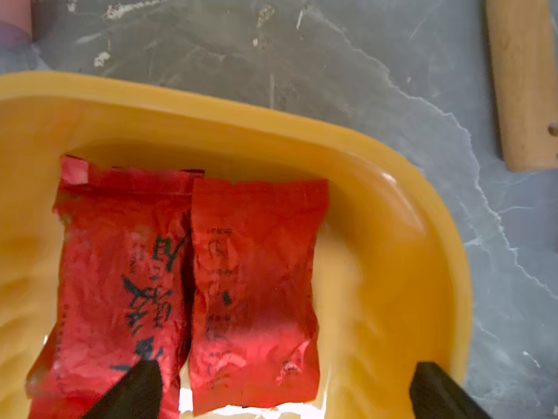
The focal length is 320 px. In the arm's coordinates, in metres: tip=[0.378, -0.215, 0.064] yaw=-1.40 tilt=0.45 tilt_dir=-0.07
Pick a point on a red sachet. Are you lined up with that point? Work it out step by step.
Red sachet: pixel (254, 365)
Where the gripper would land: (273, 341)
Offset right in the picture ~ -0.007 m
Offset up in the picture ~ -0.010 m
Picture right, in the arm's axes = (cos(yaw), sin(yaw)) = (cos(-1.40), sin(-1.40)) = (0.170, -0.985)
Picture up, in the arm's axes = (-sin(yaw), cos(yaw)) = (0.985, 0.170)
Move = offset right * picture right + offset up * picture up = -0.007 * (0.170, -0.985) + (-0.010) * (0.985, 0.170) = (-0.011, 0.005) m
New position = tip + move = (0.378, -0.215) + (-0.011, 0.005) = (0.367, -0.210) m
Length of the move = sqrt((-0.011)**2 + 0.005**2) = 0.012 m
Lined up (within 0.02 m)? 0.012 < 0.02, so yes
